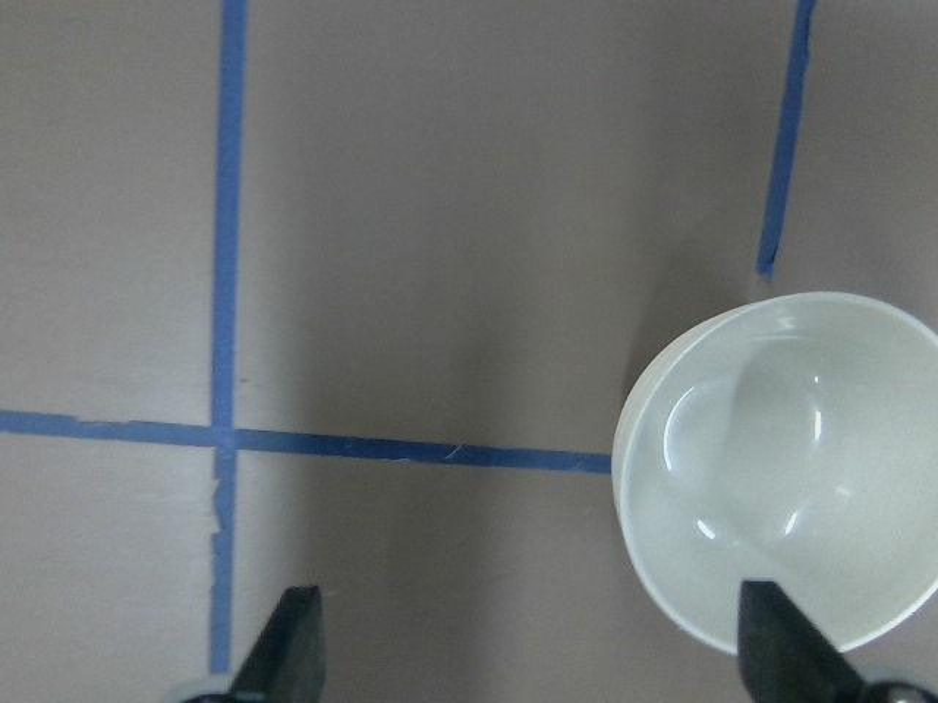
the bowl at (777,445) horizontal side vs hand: Right
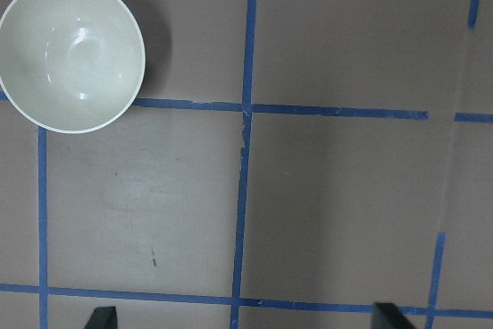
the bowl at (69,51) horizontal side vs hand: Left
